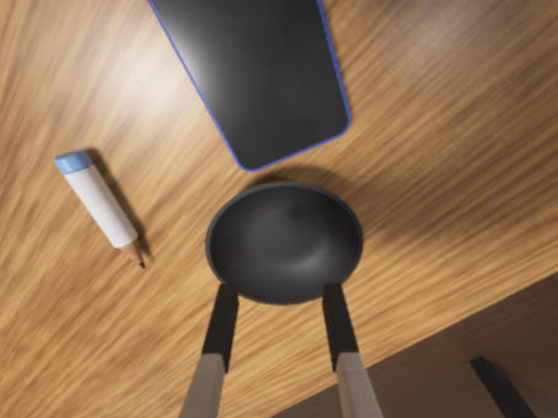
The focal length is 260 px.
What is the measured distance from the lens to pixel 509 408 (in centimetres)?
130.5

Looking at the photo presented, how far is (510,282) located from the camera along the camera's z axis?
0.23 m

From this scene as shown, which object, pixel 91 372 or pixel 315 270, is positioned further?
pixel 91 372

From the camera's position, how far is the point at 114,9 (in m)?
0.13

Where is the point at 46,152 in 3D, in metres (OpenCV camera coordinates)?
(-0.142, -0.035, 0.163)

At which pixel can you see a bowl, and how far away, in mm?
(284, 242), 196 mm

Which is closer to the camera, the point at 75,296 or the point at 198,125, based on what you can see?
the point at 198,125

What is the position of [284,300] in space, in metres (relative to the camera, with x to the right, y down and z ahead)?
(0.005, 0.072, 0.200)

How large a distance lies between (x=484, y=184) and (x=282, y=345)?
9.33 inches

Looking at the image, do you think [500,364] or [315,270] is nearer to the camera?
[315,270]

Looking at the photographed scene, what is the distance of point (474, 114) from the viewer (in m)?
0.15

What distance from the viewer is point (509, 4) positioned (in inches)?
5.04

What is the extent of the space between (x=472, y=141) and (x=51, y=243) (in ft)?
1.00

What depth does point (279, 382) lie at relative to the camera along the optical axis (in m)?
0.31

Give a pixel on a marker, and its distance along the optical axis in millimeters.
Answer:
(100,202), 164 millimeters

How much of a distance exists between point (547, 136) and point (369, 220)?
0.12 metres

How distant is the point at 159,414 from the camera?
0.35 meters

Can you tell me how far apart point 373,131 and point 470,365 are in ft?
6.99

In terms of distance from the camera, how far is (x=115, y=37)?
0.13 m

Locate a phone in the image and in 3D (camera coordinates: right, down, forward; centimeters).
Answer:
[257,62], at (-1.0, -7.4, 13.2)
